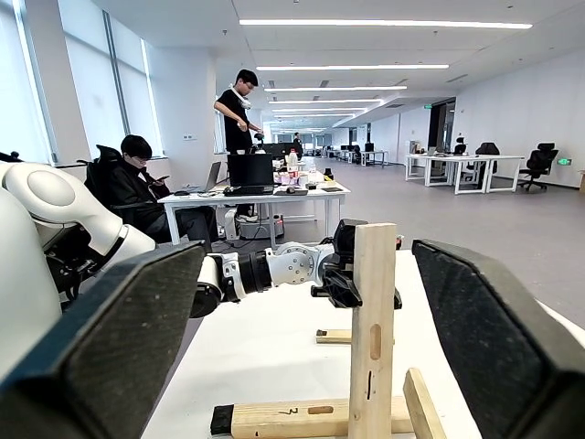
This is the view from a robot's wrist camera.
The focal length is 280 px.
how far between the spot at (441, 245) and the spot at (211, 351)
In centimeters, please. ~49.2 centimeters
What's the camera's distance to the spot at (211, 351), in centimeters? The camera is 48.5 centimeters from the spot at (211, 351).
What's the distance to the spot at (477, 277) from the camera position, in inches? Approximately 2.6 inches.
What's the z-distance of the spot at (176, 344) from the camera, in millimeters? Roughly 78 millimeters from the viewpoint.
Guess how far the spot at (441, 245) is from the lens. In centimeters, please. I'd say 8.4 centimeters.
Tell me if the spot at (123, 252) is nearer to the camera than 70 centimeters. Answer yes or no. Yes
